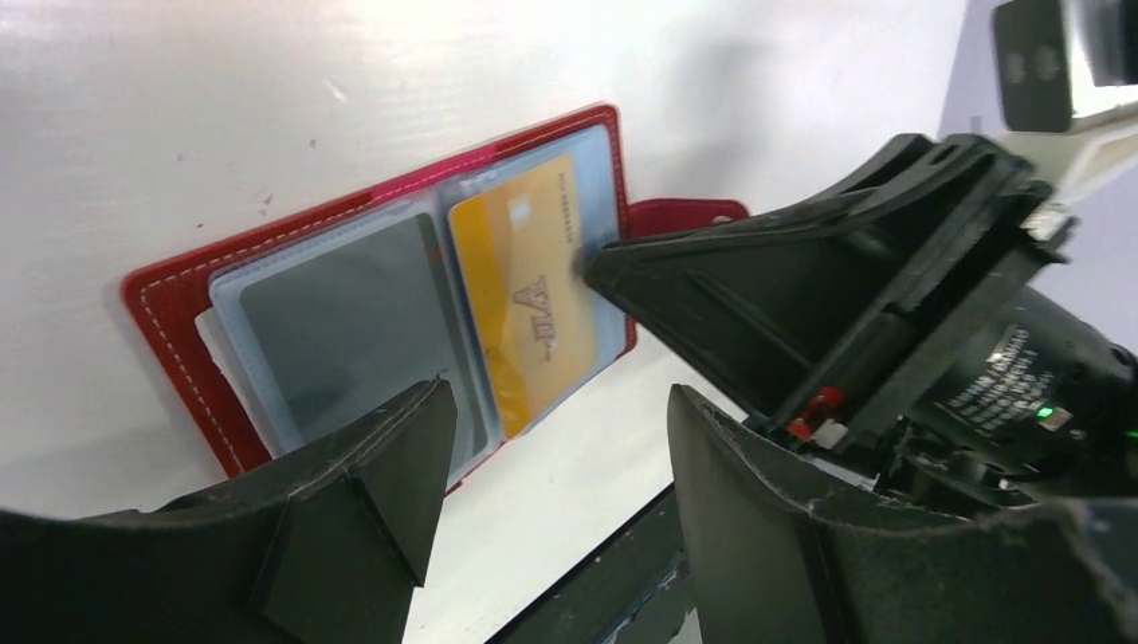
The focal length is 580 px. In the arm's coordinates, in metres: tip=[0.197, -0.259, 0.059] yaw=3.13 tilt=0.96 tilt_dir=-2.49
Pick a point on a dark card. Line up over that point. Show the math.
Dark card: pixel (336, 329)
Going straight down, the gripper lands at: (451, 347)
Offset right in the picture ≈ -0.034 m
Offset up in the picture ≈ 0.015 m
Picture right, in the arm's axes = (cos(yaw), sin(yaw)) = (cos(3.13), sin(3.13)) = (-1.000, 0.012)
Picture up, in the arm's axes = (-sin(yaw), cos(yaw)) = (-0.012, -1.000)
Move = offset right × picture right + offset up × picture up = -0.034 × (-1.000, 0.012) + 0.015 × (-0.012, -1.000) = (0.034, -0.015) m
Target = tip + move = (0.197, -0.259) + (0.034, -0.015) = (0.231, -0.274) m
Distance to move = √(0.034² + (-0.015)²) = 0.037 m
Lined up already (within 0.02 m)? 0.037 ≥ 0.02, so no
